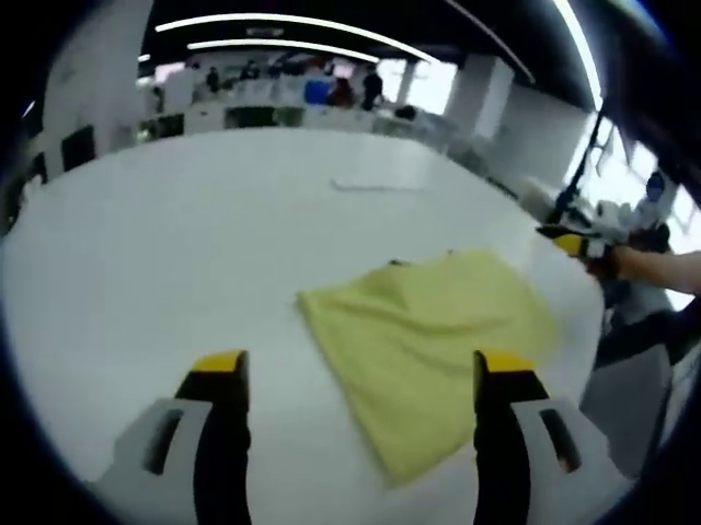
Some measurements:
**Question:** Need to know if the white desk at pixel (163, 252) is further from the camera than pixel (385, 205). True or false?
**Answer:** false

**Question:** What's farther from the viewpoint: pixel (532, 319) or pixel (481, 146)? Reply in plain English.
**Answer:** Pixel (481, 146), I'd say.

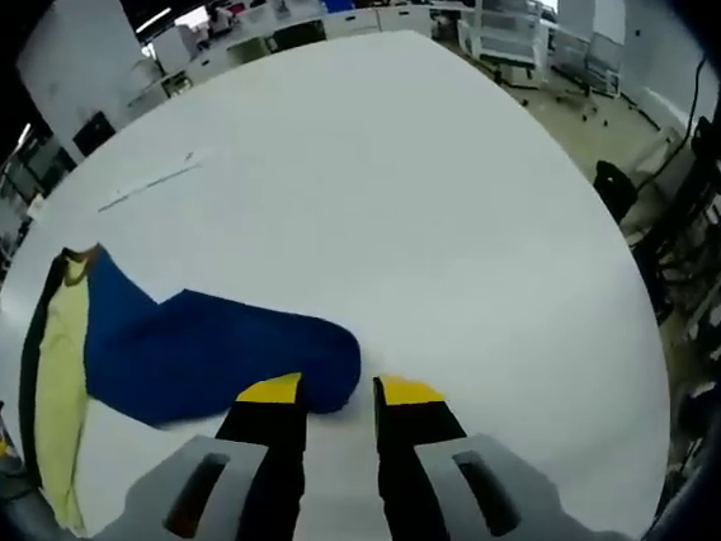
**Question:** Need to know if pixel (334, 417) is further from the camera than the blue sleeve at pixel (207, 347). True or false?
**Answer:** false

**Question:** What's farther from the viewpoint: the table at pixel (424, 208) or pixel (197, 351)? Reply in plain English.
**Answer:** The table at pixel (424, 208), I'd say.

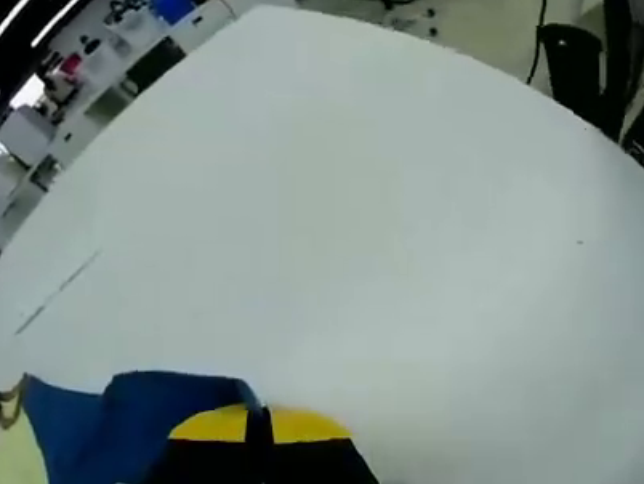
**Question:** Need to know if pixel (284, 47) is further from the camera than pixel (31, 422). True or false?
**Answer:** true

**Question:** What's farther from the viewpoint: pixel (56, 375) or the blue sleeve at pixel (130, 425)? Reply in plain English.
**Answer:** Pixel (56, 375), I'd say.

